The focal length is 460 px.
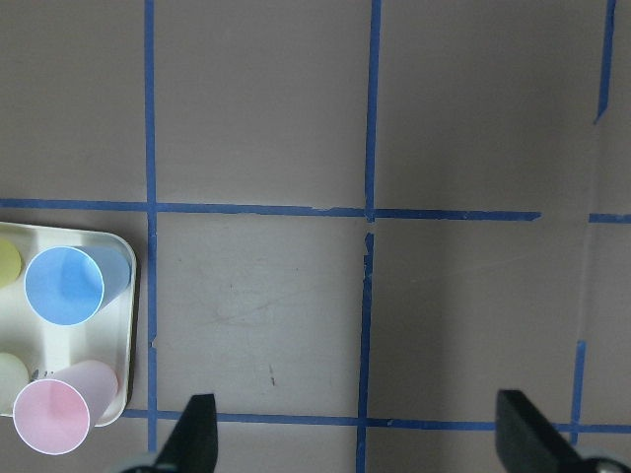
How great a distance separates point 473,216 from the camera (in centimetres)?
49.6

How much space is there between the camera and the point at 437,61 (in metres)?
0.481

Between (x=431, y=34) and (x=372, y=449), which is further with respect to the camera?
(x=372, y=449)

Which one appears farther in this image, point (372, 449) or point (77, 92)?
point (372, 449)

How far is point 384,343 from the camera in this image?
1.679 feet

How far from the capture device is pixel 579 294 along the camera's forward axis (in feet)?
1.648

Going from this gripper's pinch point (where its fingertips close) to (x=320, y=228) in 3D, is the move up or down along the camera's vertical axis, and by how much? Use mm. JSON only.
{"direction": "up", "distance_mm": 69}

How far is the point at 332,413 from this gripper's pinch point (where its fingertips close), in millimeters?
388

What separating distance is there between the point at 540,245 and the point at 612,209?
86 mm

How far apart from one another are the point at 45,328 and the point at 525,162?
56.2 centimetres

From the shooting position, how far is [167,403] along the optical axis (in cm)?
52.4

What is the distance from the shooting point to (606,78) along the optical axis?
0.480 meters

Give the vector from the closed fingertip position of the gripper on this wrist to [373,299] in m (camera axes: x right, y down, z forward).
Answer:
(0.049, 0.010, 0.347)

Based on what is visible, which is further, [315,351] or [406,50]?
[315,351]

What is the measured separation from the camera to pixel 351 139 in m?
0.491

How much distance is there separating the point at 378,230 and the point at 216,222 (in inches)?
6.99

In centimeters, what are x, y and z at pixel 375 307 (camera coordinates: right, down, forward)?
(6.3, 7.8, 50.8)

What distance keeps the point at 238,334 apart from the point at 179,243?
120mm

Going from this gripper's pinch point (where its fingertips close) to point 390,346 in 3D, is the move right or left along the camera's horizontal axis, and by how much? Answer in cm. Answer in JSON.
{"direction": "right", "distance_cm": 6.9}

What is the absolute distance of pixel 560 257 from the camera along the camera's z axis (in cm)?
49.9

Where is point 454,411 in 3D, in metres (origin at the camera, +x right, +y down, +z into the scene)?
(0.154, 0.196, 0.518)

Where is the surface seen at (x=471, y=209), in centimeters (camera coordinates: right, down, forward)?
(16.6, -3.1, 49.6)

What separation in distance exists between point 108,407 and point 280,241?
270 mm

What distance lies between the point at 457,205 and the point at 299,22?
257 mm

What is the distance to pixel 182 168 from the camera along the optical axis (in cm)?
49.8
